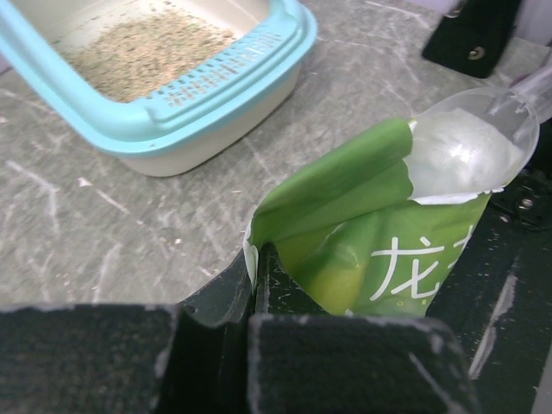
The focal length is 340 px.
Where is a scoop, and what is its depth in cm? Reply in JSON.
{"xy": [476, 138], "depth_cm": 19.7}
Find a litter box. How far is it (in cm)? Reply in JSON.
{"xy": [167, 131], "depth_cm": 34.5}
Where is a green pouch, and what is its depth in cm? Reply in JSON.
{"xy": [371, 250], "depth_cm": 16.3}
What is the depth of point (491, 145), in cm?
19.3
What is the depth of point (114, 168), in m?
0.45
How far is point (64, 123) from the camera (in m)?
0.49
